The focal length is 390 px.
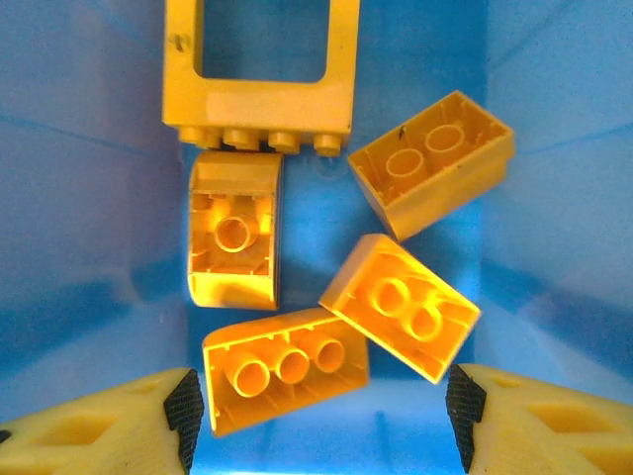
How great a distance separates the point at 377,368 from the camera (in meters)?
0.165

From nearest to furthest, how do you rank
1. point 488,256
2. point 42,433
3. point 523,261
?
1. point 42,433
2. point 523,261
3. point 488,256

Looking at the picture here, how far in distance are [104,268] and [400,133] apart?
10.6 centimetres

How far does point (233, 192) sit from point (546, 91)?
0.347 ft

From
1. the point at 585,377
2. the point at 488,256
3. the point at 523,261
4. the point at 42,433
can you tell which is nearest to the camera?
the point at 42,433

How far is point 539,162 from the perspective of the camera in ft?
0.389

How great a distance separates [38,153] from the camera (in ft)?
0.279

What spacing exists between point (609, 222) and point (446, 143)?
5.8cm

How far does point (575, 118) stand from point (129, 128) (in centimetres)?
13.0

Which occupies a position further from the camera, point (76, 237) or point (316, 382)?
point (316, 382)

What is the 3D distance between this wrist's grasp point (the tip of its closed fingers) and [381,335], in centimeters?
5.0

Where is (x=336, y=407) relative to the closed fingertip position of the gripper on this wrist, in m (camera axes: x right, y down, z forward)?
(0.006, 0.033, 0.062)

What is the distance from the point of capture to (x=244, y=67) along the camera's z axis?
157 millimetres

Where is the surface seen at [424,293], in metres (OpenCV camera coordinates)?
(0.038, 0.020, 0.140)

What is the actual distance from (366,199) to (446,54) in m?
0.066

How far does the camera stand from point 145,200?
13.1 cm

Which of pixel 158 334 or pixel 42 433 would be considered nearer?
pixel 42 433

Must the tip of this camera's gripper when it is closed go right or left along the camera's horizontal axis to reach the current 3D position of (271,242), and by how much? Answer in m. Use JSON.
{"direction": "left", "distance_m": 0.019}

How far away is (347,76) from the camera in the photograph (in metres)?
0.125

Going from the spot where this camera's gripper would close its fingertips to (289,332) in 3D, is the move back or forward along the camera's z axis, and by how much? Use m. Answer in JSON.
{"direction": "forward", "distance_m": 0.046}

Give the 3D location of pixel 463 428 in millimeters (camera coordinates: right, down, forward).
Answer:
(32, 43, 86)

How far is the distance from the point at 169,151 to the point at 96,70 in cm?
4.6

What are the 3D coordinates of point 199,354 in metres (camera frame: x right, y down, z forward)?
(-0.052, 0.051, 0.165)

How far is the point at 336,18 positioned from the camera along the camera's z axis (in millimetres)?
124

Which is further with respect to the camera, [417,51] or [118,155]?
[417,51]

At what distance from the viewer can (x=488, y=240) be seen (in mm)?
152

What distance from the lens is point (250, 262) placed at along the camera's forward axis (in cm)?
14.5
